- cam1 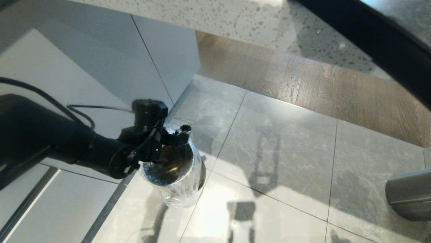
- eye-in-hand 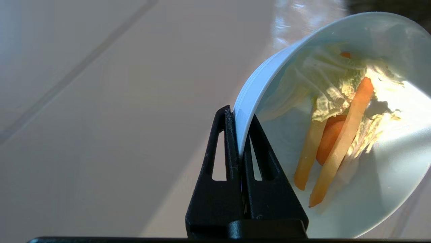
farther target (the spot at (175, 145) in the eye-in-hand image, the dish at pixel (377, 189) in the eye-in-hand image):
the spot at (175, 145) in the eye-in-hand image
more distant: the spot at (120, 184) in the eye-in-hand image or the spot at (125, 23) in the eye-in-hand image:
the spot at (125, 23) in the eye-in-hand image
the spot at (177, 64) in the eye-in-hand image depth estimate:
0.328 m
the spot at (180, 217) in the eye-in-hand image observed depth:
0.274 m
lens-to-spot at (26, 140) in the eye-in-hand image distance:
0.284 m
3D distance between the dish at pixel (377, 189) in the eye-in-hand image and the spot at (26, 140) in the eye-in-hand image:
0.393 m
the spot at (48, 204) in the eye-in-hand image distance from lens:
0.265 m
